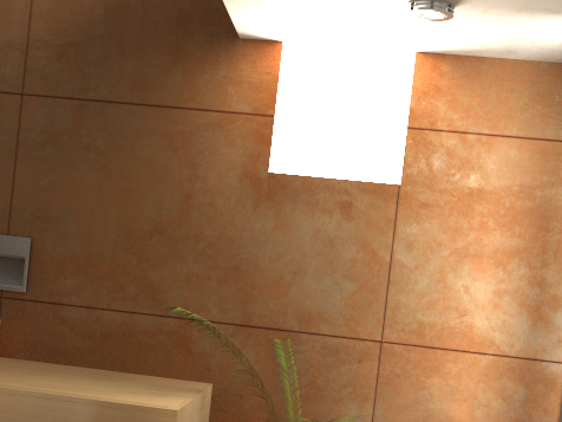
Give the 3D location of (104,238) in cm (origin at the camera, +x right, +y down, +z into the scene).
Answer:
(-83, 13, 489)

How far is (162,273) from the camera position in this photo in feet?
15.9

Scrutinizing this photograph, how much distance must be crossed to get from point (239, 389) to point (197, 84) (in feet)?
4.68

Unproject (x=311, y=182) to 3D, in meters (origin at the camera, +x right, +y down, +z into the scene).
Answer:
(0.13, -0.13, 4.84)

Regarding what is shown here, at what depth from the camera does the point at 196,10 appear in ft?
16.2

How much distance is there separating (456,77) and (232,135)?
3.40ft

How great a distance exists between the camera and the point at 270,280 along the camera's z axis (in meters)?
4.83

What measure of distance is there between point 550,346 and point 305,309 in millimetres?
1095

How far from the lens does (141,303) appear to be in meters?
4.86

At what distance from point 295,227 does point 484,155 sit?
0.90 meters

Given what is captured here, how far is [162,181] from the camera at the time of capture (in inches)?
192

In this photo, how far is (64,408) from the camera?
3.84 meters

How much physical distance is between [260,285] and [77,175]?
1.01 m

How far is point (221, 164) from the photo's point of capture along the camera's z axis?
4874 millimetres

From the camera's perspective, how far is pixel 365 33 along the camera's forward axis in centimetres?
460

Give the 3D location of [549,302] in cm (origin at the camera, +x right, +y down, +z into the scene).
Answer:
(118, 41, 474)

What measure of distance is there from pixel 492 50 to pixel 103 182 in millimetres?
1842

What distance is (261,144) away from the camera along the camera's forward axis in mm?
4869
